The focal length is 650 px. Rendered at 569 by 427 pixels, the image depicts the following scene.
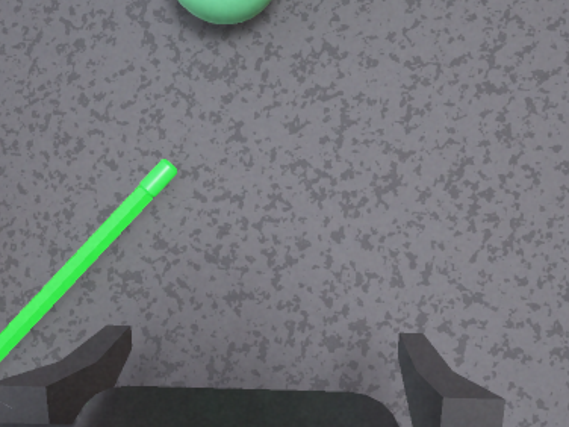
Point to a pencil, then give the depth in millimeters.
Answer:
(47, 296), 238 millimeters

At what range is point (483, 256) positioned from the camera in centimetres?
22.5

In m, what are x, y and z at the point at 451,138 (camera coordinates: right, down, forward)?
(0.061, -0.027, 0.234)

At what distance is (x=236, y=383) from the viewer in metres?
0.23

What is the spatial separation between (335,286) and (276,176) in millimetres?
47

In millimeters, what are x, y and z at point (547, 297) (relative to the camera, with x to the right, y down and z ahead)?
(90, 29, 219)

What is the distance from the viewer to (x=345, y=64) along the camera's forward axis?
0.24m

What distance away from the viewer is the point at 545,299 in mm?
219

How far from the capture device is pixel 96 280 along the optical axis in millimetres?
244

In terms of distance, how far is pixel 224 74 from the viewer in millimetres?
252

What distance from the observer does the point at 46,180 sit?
25.5cm

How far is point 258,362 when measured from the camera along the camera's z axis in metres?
0.23

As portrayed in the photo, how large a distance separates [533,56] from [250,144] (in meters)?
0.11
